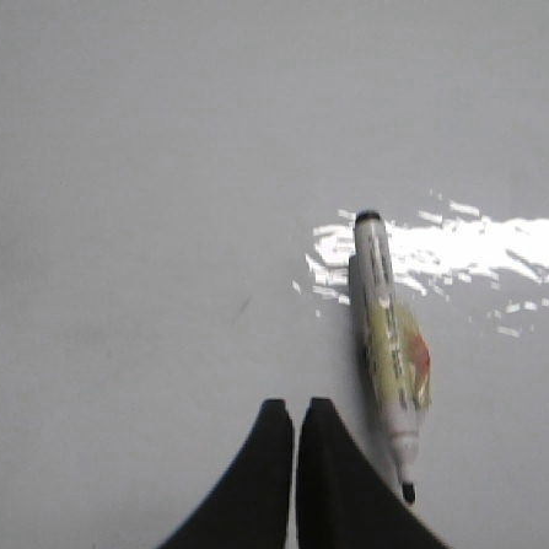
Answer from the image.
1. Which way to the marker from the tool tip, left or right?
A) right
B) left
A
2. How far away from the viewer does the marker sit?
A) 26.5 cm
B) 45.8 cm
A
